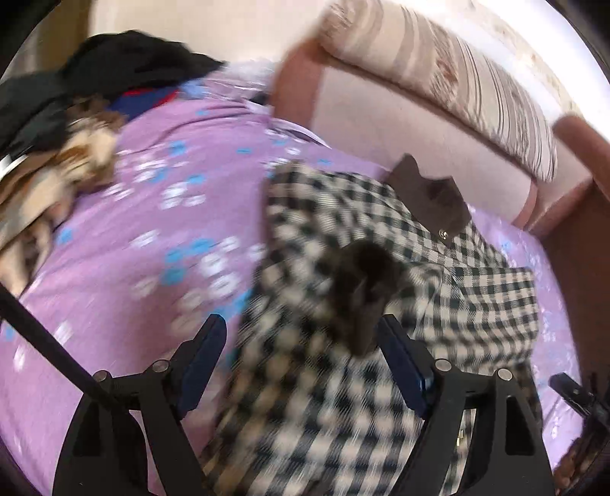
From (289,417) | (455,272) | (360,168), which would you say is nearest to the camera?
(289,417)

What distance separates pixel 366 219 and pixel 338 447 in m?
0.230

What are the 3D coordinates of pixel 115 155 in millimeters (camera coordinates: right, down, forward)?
(-274, -144, 237)

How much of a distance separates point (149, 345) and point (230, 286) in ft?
0.296

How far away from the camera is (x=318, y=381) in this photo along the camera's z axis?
15.1 centimetres

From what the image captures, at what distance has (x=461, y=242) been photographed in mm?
300

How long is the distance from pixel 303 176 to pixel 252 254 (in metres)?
0.091

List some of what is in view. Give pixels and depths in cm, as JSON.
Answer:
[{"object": "pink headboard", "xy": [381, 115], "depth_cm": 38.0}, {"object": "striped cushion", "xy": [439, 76], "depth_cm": 29.7}, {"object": "purple flowered bed cover", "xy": [153, 198], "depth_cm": 23.4}, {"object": "black-and-cream checked coat", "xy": [336, 214], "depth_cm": 20.8}, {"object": "brown collar", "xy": [431, 198], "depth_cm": 33.6}]

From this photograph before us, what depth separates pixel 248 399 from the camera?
136mm

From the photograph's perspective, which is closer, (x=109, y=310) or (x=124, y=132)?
(x=109, y=310)

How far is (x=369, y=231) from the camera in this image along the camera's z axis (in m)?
0.255

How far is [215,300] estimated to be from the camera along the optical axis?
0.621 feet

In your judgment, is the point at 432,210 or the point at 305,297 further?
the point at 432,210

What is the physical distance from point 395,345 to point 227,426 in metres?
0.122

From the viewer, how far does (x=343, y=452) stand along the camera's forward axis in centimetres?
12.2

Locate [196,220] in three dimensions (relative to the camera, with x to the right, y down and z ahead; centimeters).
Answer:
(-11.5, -3.7, 23.4)

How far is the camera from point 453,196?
0.333m

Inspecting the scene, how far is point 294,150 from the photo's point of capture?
0.369 meters
